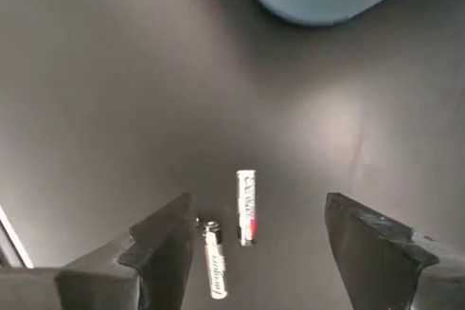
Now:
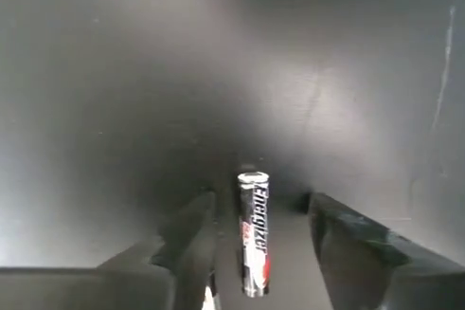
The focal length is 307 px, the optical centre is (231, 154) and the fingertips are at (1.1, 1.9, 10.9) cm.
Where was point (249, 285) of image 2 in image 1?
[241, 238]
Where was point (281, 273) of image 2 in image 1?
[269, 232]
